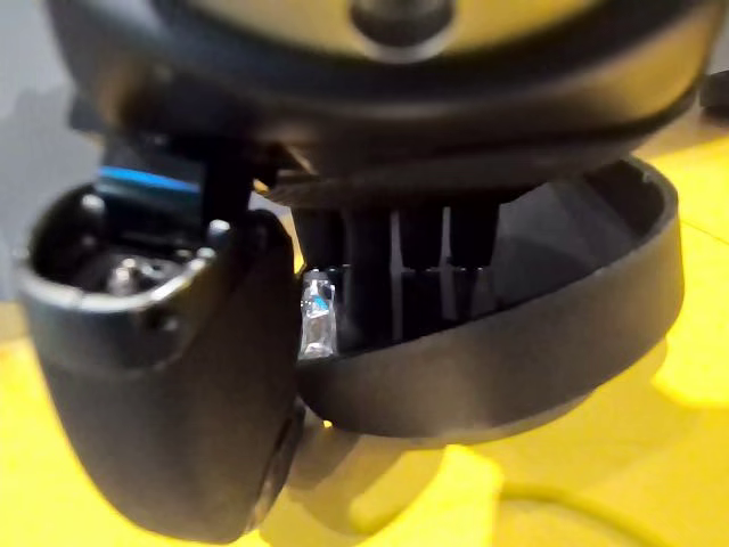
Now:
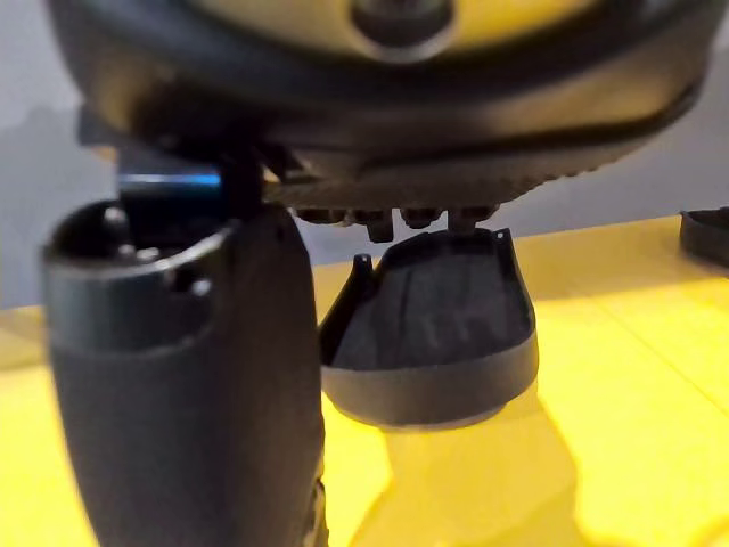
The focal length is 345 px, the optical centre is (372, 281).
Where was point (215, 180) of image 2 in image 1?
moved
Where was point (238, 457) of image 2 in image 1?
on the gripper
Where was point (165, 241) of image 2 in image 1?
on the gripper
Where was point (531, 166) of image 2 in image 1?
on the gripper
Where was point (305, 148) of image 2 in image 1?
on the gripper
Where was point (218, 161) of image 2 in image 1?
on the gripper
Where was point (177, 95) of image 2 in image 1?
on the gripper
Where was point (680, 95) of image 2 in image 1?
on the gripper
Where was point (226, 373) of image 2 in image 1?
on the gripper
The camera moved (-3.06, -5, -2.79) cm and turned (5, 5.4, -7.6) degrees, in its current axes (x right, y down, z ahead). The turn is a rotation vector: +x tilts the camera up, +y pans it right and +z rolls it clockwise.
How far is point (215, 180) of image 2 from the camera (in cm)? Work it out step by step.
Same point in image 1: it moved, so can't triangulate
Depth ≈ 5.1 cm
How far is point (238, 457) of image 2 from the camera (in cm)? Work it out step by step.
Same point in image 1: it moves with the camera, so can't triangulate
Depth ≈ 5.4 cm
